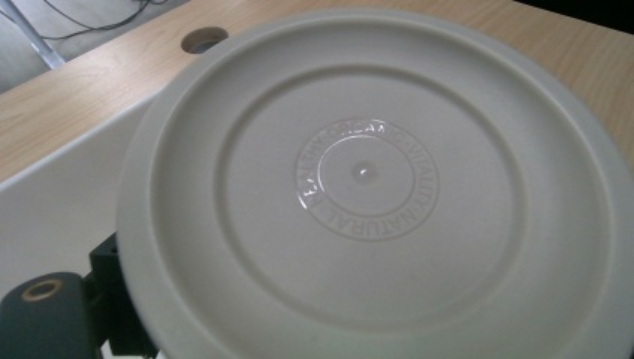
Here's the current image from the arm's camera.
The spot at (27, 89) vs the white rectangular bin @ (53, 208): is the first one farther from the camera? Write 1 for yes and 0 for no.
1
I need to know if the spot at (571, 51) is closer than 500mm to the camera. Write 1 for yes and 0 for no.
1
How far does the camera sit from the spot at (123, 21)? Roughly is fine.
1541mm
Which is farther out, the spot at (102, 90) or the spot at (41, 59)?
the spot at (41, 59)
camera to the spot at (111, 172) distance pls
Roughly is fine.
146mm
At what distance from the camera does the spot at (17, 243) appear? Roughly is fine.
132mm
